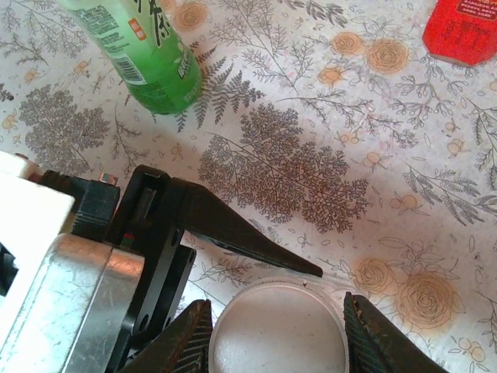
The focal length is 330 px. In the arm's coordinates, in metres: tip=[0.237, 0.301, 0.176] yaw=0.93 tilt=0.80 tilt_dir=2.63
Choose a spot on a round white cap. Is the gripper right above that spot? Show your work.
Round white cap: at (277, 328)
Going straight down, the gripper lands at: (276, 314)
Gap right in the picture ≈ 0.000 m
Gap up in the picture ≈ -0.004 m
Picture right, in the arm's axes = (cos(yaw), sin(yaw)) = (cos(0.93), sin(0.93)) = (0.598, 0.802)
Picture up, in the arm's axes = (-sin(yaw), cos(yaw)) = (-0.802, 0.598)
Move = gap right * picture right + gap up * picture up = 0.000 * (0.598, 0.802) + (-0.004) * (-0.802, 0.598) = (0.003, -0.002) m
Goal = tip + move = (0.237, 0.301) + (0.003, -0.002) = (0.240, 0.299) m
Length of the move = sqrt(0.003^2 + (-0.002)^2) = 0.004 m
Lined up (within 0.02 m)? 0.004 < 0.02, so yes
